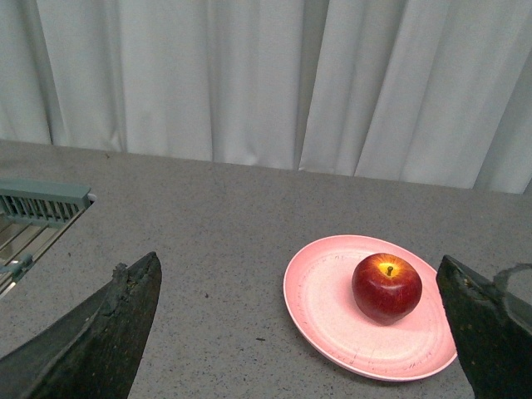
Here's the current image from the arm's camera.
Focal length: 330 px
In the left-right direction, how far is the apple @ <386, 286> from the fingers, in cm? Right: 13.1 cm
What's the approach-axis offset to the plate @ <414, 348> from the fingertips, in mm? Around 174 mm
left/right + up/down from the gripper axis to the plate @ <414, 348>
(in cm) Right: 16.7 cm and down: 27.6 cm
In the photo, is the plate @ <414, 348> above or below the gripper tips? Below
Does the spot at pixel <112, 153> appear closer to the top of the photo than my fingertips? Yes
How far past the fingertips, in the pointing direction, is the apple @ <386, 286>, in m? Around 0.205 m
